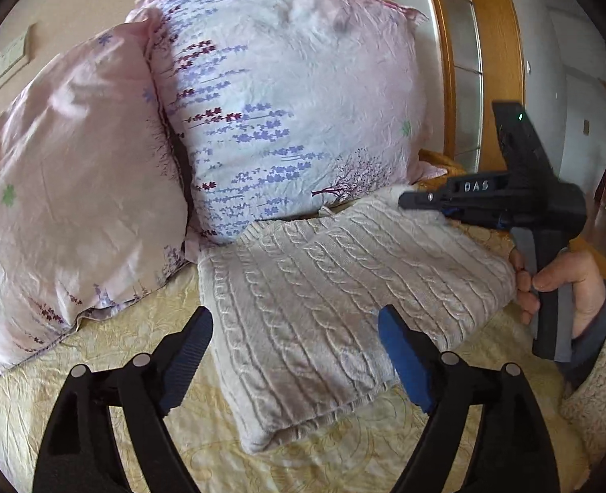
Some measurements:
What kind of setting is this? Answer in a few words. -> On a bed, indoors
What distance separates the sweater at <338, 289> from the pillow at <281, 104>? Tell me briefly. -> Around 20.8 cm, point to point.
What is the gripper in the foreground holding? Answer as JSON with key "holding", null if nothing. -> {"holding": null}
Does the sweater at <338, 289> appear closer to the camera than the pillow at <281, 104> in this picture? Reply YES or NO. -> YES
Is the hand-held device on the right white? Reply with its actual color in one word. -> Black
